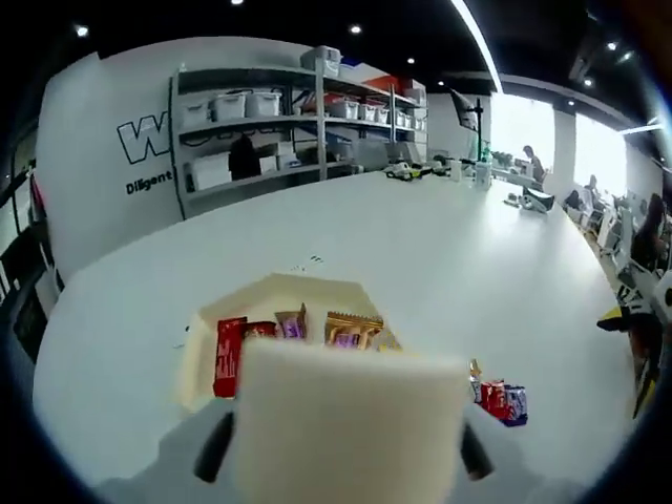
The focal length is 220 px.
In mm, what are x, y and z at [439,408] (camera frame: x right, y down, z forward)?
(28, 45, 47)

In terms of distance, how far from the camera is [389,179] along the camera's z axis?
105.0 cm

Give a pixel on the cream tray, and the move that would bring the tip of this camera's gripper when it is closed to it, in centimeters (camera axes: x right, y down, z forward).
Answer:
(200, 347), offset (-13.8, 4.4, 4.9)

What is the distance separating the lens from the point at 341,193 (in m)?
0.77

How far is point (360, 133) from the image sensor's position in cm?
324.4

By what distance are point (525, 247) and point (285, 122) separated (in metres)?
2.36

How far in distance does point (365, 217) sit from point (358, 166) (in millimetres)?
1836

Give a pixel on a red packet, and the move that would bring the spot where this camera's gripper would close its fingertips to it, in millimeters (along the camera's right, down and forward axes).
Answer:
(229,355), offset (-98, 42, 41)

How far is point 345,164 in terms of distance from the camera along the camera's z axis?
250.3 centimetres

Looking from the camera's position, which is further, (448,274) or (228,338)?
(448,274)

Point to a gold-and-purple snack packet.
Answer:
(352, 330)

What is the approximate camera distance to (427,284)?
0.29 m

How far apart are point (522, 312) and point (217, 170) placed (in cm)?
207.6

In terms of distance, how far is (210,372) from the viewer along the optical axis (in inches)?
6.21

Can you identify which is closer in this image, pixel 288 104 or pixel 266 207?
pixel 266 207

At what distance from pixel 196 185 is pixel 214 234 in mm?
1421

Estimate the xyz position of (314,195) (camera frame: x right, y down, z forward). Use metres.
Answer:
(-0.093, -0.199, 0.758)

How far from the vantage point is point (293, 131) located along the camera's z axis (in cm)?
241.9

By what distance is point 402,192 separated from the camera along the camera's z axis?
77.3cm

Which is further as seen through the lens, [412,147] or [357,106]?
[412,147]
